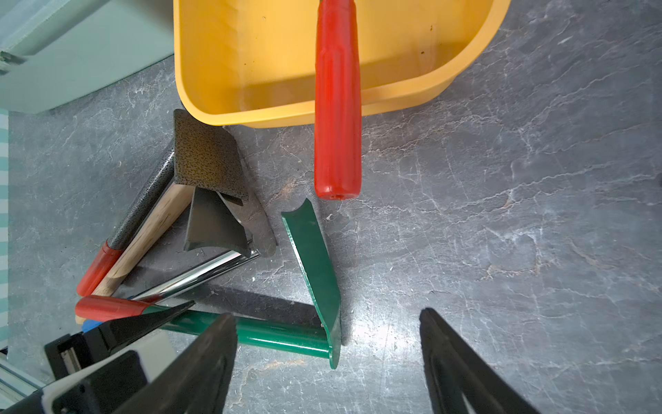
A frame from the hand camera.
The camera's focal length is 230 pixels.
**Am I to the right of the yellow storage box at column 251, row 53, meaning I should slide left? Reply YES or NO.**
YES

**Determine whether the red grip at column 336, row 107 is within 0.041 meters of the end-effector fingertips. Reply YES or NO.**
NO

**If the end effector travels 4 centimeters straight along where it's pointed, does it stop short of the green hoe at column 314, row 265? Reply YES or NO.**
YES

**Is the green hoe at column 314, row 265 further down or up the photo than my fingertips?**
In the photo, the green hoe at column 314, row 265 appears further up.

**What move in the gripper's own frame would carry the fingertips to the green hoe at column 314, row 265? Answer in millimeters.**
It's 11 millimeters left, 50 millimeters down and 95 millimeters forward in the gripper's frame.

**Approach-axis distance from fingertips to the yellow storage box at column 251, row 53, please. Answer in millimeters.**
About 234 millimeters, forward only.

